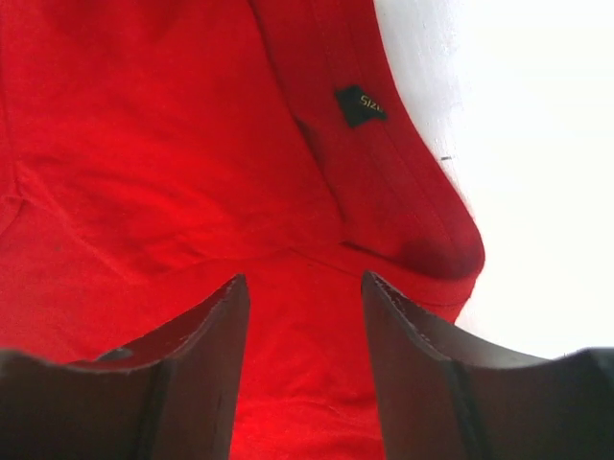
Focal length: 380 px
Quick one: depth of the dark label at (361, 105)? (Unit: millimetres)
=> 145 mm
